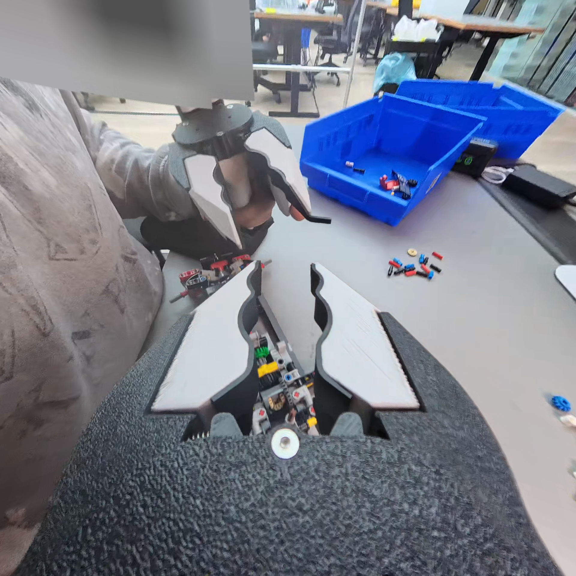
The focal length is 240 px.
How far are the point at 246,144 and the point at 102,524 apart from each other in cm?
22.4

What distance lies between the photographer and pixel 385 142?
1.892 feet

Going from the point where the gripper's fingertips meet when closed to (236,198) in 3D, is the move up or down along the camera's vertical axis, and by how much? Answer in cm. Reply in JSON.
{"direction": "up", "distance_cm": 7.7}

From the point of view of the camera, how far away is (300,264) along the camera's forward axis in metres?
0.34

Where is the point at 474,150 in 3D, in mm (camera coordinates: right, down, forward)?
(382, -281, 495)

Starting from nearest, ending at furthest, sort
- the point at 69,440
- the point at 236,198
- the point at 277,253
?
1. the point at 69,440
2. the point at 236,198
3. the point at 277,253

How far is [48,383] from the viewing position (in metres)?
0.16

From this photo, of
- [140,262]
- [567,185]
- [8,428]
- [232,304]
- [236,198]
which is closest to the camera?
[232,304]

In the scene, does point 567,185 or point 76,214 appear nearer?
point 76,214

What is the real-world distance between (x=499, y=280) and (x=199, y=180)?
401 millimetres

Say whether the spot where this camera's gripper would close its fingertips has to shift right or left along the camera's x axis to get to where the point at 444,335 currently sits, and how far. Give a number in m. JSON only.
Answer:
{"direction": "right", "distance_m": 0.181}

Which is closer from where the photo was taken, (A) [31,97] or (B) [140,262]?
(A) [31,97]

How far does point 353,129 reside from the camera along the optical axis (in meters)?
0.50

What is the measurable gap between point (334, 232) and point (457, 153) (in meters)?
0.25

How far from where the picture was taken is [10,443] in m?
0.15

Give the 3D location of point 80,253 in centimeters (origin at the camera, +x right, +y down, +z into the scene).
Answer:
(-16.5, -2.7, 19.2)

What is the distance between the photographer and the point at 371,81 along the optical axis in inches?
149.61

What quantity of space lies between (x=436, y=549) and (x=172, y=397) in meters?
0.06

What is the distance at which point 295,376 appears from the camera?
218mm

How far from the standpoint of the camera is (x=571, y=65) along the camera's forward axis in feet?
11.12

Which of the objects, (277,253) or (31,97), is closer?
(31,97)

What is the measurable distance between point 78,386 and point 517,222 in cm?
64.1

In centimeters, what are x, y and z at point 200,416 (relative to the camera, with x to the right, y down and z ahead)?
(-2.3, 3.3, 6.2)

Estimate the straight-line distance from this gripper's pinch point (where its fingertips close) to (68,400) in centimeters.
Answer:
18.8

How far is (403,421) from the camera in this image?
0.06 m

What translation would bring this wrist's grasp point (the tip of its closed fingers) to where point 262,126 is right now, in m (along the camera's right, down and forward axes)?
(-0.022, -0.125, 0.056)
